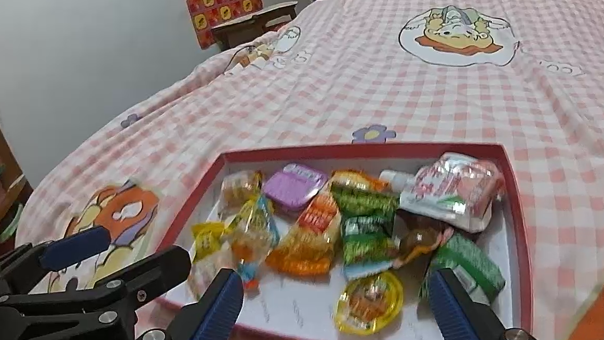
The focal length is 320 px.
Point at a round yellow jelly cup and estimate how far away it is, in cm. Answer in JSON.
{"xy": [368, 303], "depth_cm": 18.6}
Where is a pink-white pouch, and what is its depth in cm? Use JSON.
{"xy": [457, 190], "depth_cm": 21.6}
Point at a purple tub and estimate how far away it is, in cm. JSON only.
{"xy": [295, 185], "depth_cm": 27.8}
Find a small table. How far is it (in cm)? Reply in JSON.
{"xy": [253, 23], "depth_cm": 191.7}
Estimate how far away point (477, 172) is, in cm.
22.4
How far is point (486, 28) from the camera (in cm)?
62.0
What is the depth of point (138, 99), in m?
1.54
